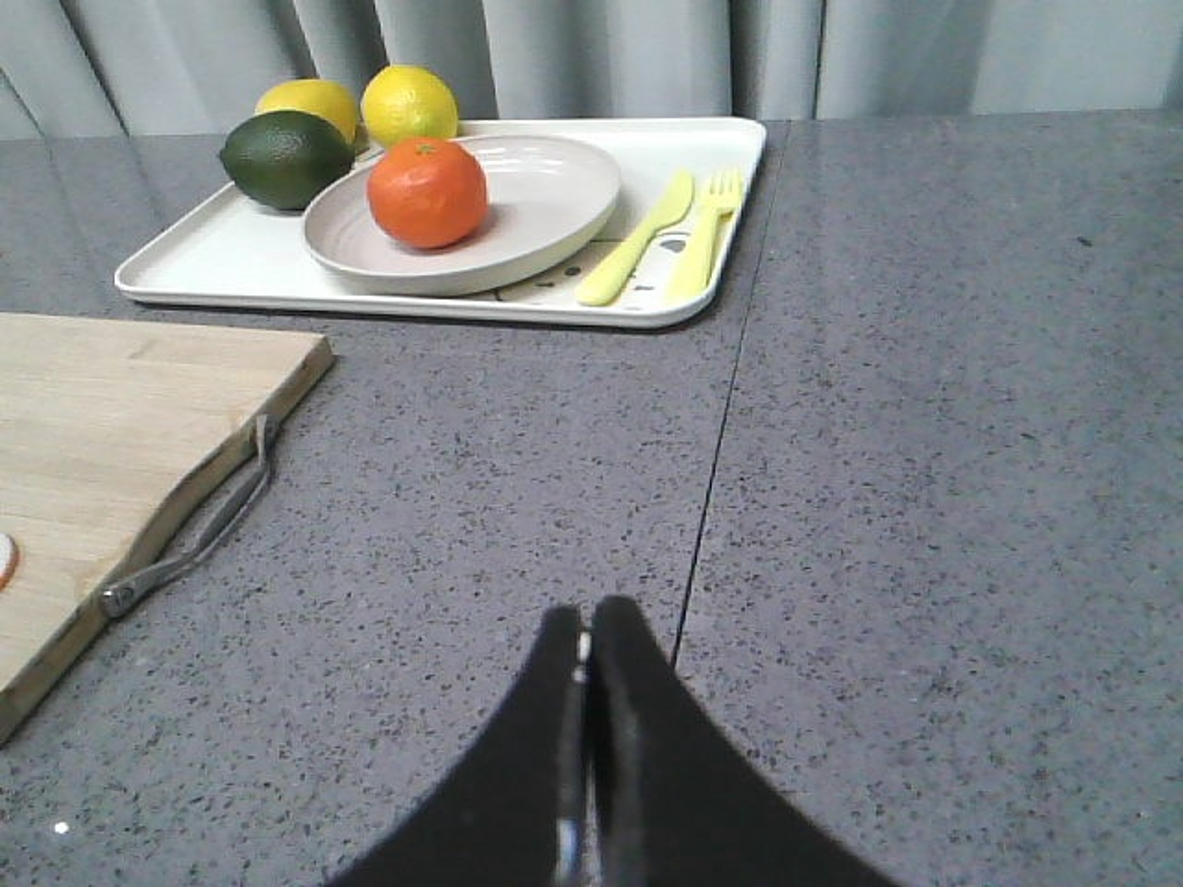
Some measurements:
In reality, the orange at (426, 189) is 7.1 cm wide.
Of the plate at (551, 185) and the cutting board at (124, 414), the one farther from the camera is the plate.
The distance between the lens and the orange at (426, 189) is 53.2 cm.
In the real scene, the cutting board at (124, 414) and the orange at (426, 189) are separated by 20.6 cm, point to point.
